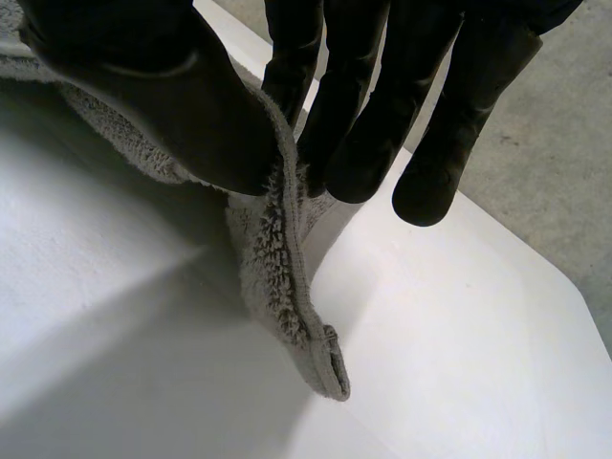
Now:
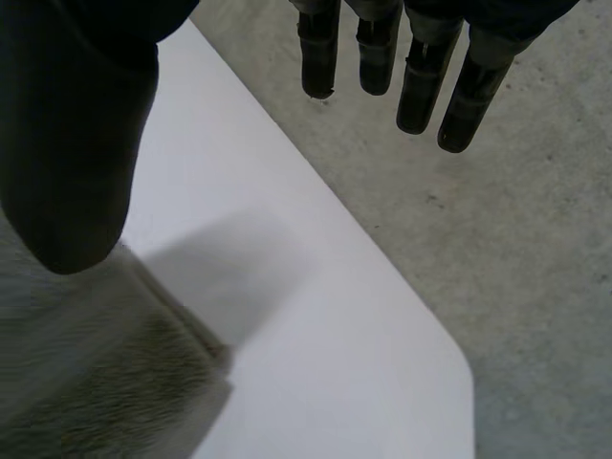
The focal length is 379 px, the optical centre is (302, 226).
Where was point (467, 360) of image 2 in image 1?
[570, 282]
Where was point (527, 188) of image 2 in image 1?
[595, 107]
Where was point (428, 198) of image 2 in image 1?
[503, 139]
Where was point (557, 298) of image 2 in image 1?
out of view
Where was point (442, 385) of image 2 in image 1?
[556, 292]
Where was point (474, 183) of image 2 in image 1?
[543, 115]
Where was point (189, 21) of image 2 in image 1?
[266, 42]
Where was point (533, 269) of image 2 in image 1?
out of view
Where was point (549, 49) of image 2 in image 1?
out of view
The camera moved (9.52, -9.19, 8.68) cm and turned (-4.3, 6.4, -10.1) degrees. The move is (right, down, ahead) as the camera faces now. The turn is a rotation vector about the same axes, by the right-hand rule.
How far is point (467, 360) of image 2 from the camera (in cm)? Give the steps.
Same point in image 1: (570, 282)
Lens distortion: small
With the camera's turn undone = (570, 282) rotated by (4.3, -6.4, 10.1) degrees = (498, 289)
Parallax in y = 289 - 360 = -71 px
Pixels from centre = 289 - 226 = 63 px
Depth = (focal length · move down - pixels from centre · move ahead) / parallax = (379 · (-9.19) - 63 · 8.68) / (-71) = (-3483.01 - 546.84) / (-71) = -4029.85 / (-71) = 56.8 cm
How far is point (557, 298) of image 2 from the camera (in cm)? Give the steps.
Same point in image 1: out of view, so can't triangulate
Estimated depth ≈ 49.8 cm
